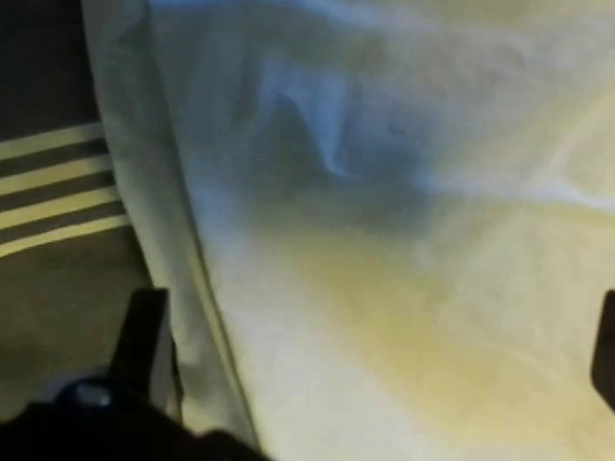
Q1. Find which of the surface at (161, 416) and the surface at (313, 373) lies farther from the camera.
A1. surface at (313, 373)

Q2. Give the depth of the surface at (285, 266) relative to the camera. In centimeters, please. Just the number.
A2. 20.4

Q3. Check whether the distance from the camera to the surface at (136, 141) exceeds 10 centimeters. Answer yes or no.
A3. Yes.

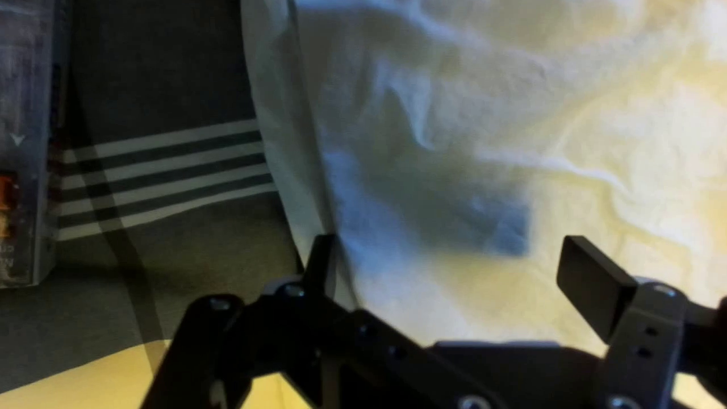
Q4. Find which of the surface at (608, 51) and the surface at (387, 17) lies farther from the camera.
A4. surface at (608, 51)

Q5. Give the depth of the surface at (12, 209) relative to the camera. In centimeters, please. Just the number.
A5. 15.5

Q6. Check whether the distance from the camera to the surface at (481, 379) exceeds 4.3 centimeters. Answer yes or no.
A6. Yes.

